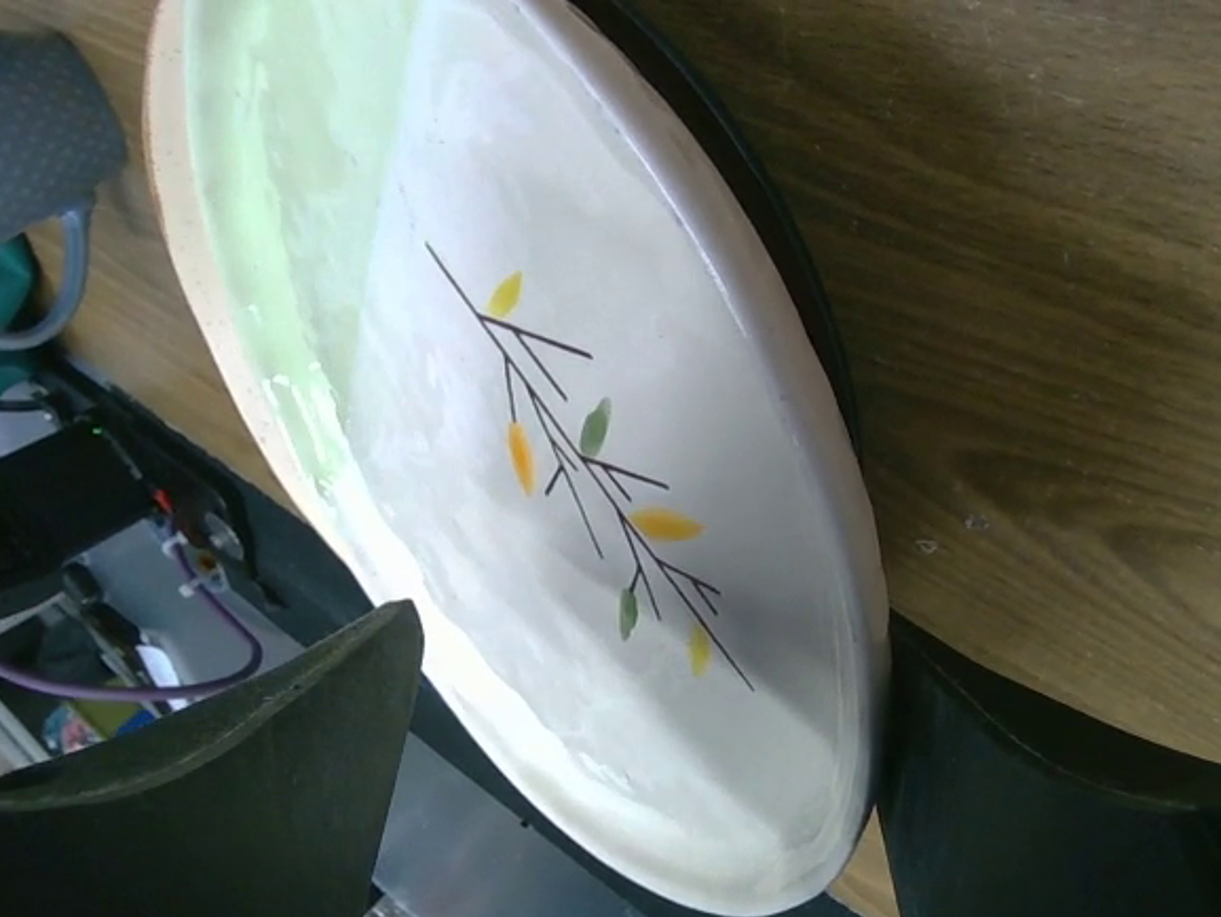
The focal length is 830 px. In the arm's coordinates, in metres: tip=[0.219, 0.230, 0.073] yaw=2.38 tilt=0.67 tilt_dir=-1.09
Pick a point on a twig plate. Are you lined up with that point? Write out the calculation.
Twig plate: at (596, 465)
Going straight down, the gripper lands at: (649, 603)
Gap right in the image: about -0.011 m
Gap up in the image: about 0.026 m
Image right, in the arm's axes = (cos(yaw), sin(yaw)) = (cos(2.38), sin(2.38)) = (-0.724, 0.690)
Image up, in the arm's axes = (-sin(yaw), cos(yaw)) = (-0.690, -0.724)
Move = gap right * image right + gap up * image up = -0.011 * (-0.724, 0.690) + 0.026 * (-0.690, -0.724) = (-0.010, -0.026) m
Target = tip + move = (0.219, 0.230) + (-0.010, -0.026) = (0.209, 0.204) m
Length of the move = sqrt((-0.010)^2 + (-0.026)^2) = 0.028 m
Lined up (within 0.02 m)? 0.028 >= 0.02, so no
